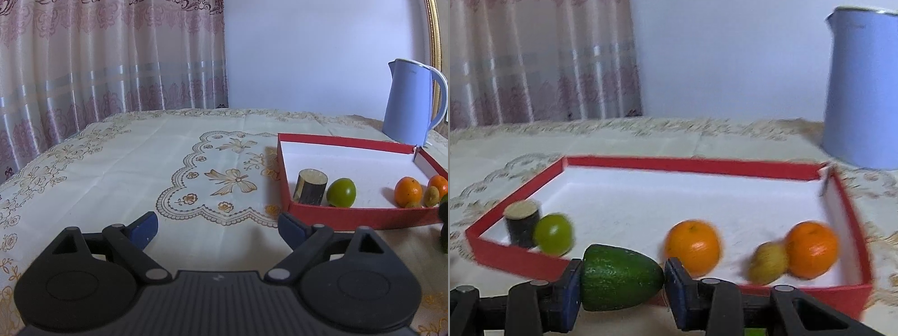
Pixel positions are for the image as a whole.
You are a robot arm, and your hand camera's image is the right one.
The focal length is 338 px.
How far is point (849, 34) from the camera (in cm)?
35.0
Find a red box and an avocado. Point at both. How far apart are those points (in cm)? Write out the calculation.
Red box: at (853, 210), depth: about 23.0 cm
Avocado: at (621, 278), depth: about 12.5 cm
Offset across the image: about 18.9 cm
Depth offset = 23.0 - 12.5 = 10.5 cm
Straight-line distance = sqrt(offset across the image^2 + depth offset^2) = sqrt(18.9^2 + 10.5^2) = 21.6 cm
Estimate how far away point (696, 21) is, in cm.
111.2
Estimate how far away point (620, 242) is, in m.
0.288
